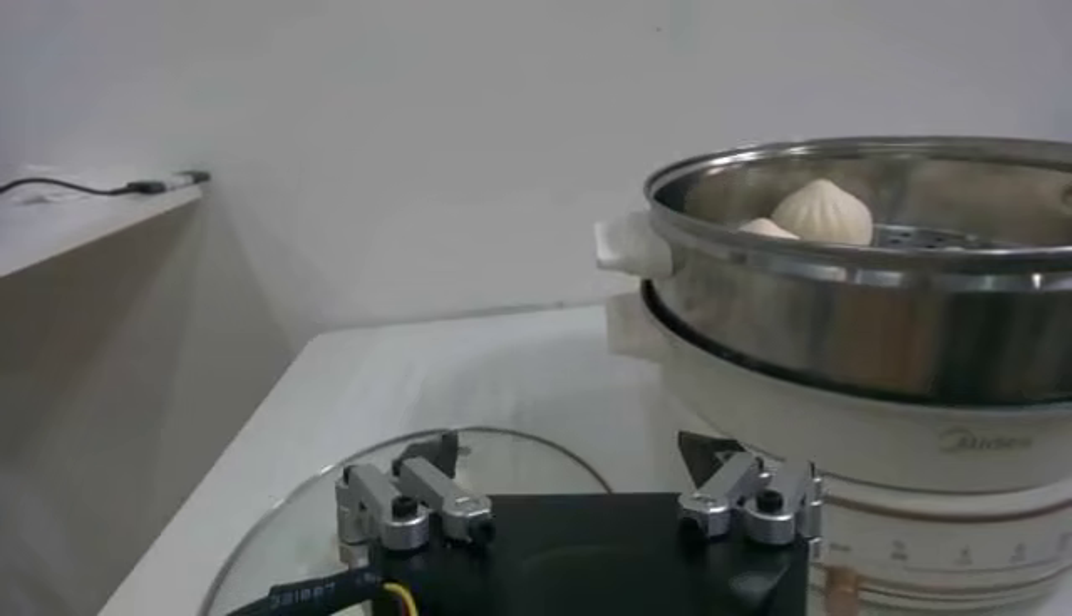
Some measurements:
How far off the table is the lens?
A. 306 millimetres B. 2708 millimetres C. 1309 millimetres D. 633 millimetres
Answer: A. 306 millimetres
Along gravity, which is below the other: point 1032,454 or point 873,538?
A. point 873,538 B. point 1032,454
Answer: A. point 873,538
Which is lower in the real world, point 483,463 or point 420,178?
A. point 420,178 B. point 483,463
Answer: B. point 483,463
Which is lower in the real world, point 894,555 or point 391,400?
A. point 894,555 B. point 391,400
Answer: B. point 391,400
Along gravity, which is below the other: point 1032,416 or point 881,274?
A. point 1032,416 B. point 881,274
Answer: A. point 1032,416
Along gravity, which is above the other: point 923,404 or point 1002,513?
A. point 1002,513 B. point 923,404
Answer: B. point 923,404
